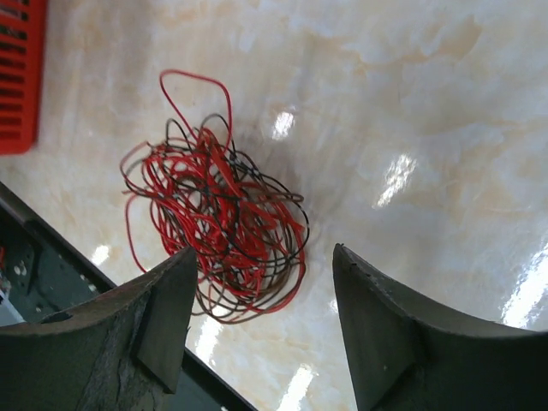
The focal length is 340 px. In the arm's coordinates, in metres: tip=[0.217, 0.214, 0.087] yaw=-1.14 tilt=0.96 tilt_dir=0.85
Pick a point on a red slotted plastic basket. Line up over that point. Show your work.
Red slotted plastic basket: at (21, 16)
Spot straight below the gripper: (326, 237)
Offset right in the image ≈ -0.310 m
Offset up in the image ≈ 0.203 m
Image right, in the arm's axes = (cos(yaw), sin(yaw)) = (cos(-1.14), sin(-1.14)) = (0.418, -0.909)
Image up, in the arm's axes = (-sin(yaw), cos(yaw)) = (0.909, 0.418)
Move = offset right × image right + offset up × image up = -0.310 × (0.418, -0.909) + 0.203 × (0.909, 0.418) = (0.055, 0.367) m
Target = tip + move = (0.217, 0.214) + (0.055, 0.367) = (0.272, 0.581) m
Distance to move = √(0.055² + 0.367²) = 0.371 m
Lined up already (within 0.02 m)? 0.371 ≥ 0.02, so no
